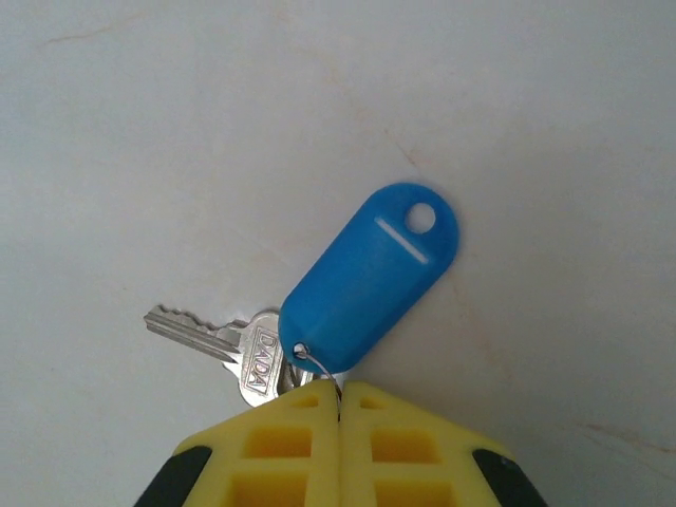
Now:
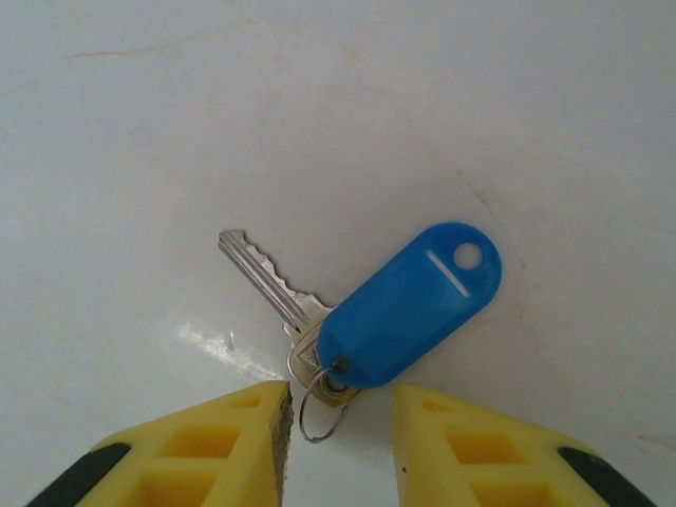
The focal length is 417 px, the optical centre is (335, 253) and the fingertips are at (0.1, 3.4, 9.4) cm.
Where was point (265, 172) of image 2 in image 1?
[207, 149]
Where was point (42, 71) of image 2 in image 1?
[19, 60]
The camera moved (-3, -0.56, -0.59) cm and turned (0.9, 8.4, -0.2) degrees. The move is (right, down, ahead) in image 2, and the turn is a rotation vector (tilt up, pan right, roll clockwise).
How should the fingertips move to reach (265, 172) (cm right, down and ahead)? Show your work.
Same point in image 1: (207, 149)
Lens distortion: small
With the camera's turn undone = (207, 149) rotated by (-0.9, -8.4, 0.2) degrees = (137, 149)
Disparity in x = 137 - 265 = -128 px
Pixels from centre = 137 - 335 = -198 px
Depth = (focal length × move right - pixels from centre × move ahead) / disparity = (417 × (-3) - (-198) × (-0.59)) / (-128) = (-1251 - 116.82) / (-128) = -1367.82 / (-128) = 10.7 cm
Right of the camera = (x - centre x) × depth / focal length = (265 - 335) × 10.7 / 417 = -1.8 cm
Down from the camera = (y - centre y) × depth / focal length = (172 - 253) × 10.7 / 417 = -2.1 cm
Offset = (right, down, depth) - fingertips = (-1.8, -2.1, 10.7) - (0.1, 3.4, 9.4) = (-1.9, -5.5, 1.3) cm
Between the fingers? no
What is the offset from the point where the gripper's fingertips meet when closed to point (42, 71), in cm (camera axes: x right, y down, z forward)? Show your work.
Same point in image 1: (19, 60)
Lens distortion: small
With the camera's turn undone = (19, 60) rotated by (-0.9, -8.4, 0.2) degrees = (-86, 41)
Disparity in x = -86 - 42 = -128 px
Pixels from centre = -86 - 335 = -421 px
Depth = (focal length × move right - pixels from centre × move ahead) / disparity = (417 × (-3) - (-421) × (-0.59)) / (-128) = (-1251 - 248.39) / (-128) = -1499.39 / (-128) = 11.7 cm
Right of the camera = (x - centre x) × depth / focal length = (42 - 335) × 11.7 / 417 = -8.2 cm
Down from the camera = (y - centre y) × depth / focal length = (71 - 253) × 11.7 / 417 = -5.1 cm
Offset = (right, down, depth) - fingertips = (-8.2, -5.1, 11.7) - (0.1, 3.4, 9.4) = (-8.3, -8.5, 2.3) cm
Between the fingers? no
